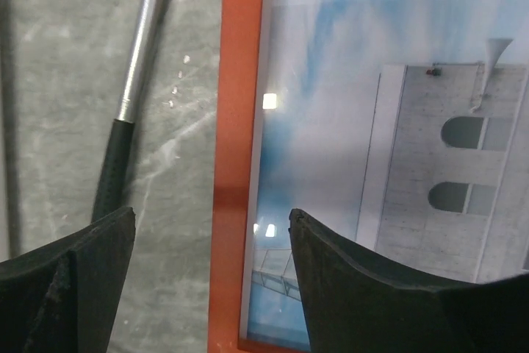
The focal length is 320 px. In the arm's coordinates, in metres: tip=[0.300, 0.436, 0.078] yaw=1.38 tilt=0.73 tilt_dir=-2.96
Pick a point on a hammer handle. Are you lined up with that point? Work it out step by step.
Hammer handle: at (116, 162)
Spot straight below the gripper: (234, 194)
Error right in the picture ≈ -0.085 m
Error up in the picture ≈ 0.013 m
Picture right, in the arm's axes = (cos(yaw), sin(yaw)) = (cos(1.38), sin(1.38)) = (0.190, 0.982)
Picture up, in the arm's axes = (-sin(yaw), cos(yaw)) = (-0.982, 0.190)
Move = error right × picture right + error up × picture up = -0.085 × (0.190, 0.982) + 0.013 × (-0.982, 0.190) = (-0.029, -0.081) m
New position = tip + move = (0.300, 0.436) + (-0.029, -0.081) = (0.271, 0.355) m
Length of the move = √((-0.029)² + (-0.081)²) = 0.086 m
Lined up (within 0.02 m)? 0.086 ≥ 0.02, so no
